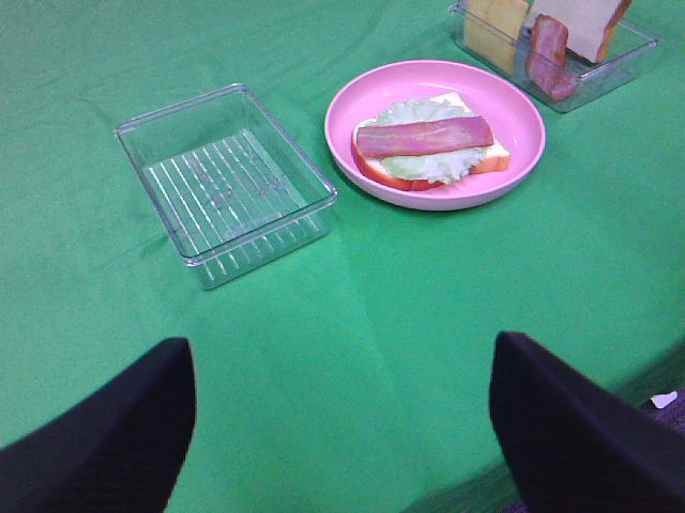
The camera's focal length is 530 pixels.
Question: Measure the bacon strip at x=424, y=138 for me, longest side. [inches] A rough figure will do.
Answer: 5 in

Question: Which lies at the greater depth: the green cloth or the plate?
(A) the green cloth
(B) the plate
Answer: B

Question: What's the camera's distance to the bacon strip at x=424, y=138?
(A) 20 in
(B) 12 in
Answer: A

